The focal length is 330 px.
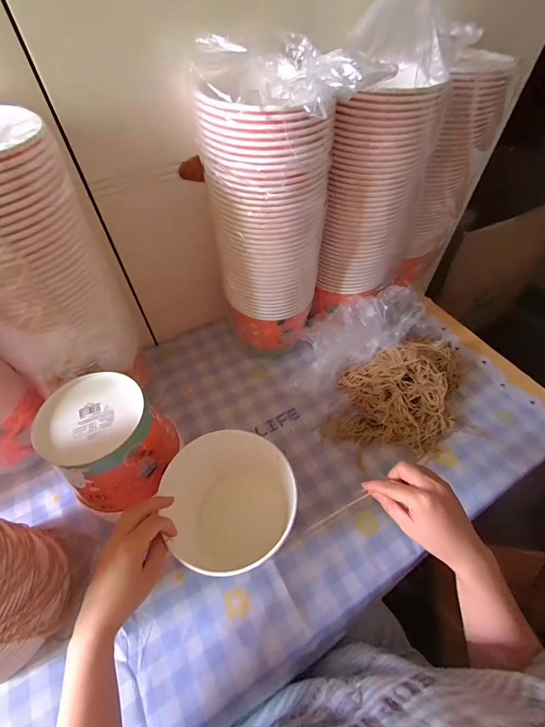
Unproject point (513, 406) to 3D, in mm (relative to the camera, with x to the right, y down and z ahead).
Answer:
(466, 83, 637)

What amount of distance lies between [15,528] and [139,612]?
190 mm

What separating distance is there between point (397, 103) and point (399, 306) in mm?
307

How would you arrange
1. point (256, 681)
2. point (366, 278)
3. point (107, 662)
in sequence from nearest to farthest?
1. point (107, 662)
2. point (256, 681)
3. point (366, 278)

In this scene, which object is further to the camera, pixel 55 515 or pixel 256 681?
pixel 55 515

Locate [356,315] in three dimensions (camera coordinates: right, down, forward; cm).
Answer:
(15.4, -8.9, 60.5)

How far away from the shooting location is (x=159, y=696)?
38.8 cm

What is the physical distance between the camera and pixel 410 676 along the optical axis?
0.951ft

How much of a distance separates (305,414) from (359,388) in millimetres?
112

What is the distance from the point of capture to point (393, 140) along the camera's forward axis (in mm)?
424

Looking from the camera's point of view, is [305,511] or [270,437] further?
[270,437]

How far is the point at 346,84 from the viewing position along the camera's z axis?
0.999 feet

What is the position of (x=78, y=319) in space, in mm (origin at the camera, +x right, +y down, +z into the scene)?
(-237, -53, 402)

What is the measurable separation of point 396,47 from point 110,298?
460mm

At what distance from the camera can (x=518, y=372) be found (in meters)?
0.685

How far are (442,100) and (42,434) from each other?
0.635 m

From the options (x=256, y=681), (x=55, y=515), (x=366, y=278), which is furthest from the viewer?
(x=366, y=278)

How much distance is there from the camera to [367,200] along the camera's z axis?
0.489 meters

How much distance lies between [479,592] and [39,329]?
0.548 m

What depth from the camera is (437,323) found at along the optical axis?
785 mm

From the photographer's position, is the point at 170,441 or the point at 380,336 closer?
the point at 170,441

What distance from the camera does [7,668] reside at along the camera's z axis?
37.2 cm

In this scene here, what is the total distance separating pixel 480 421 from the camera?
0.618 m
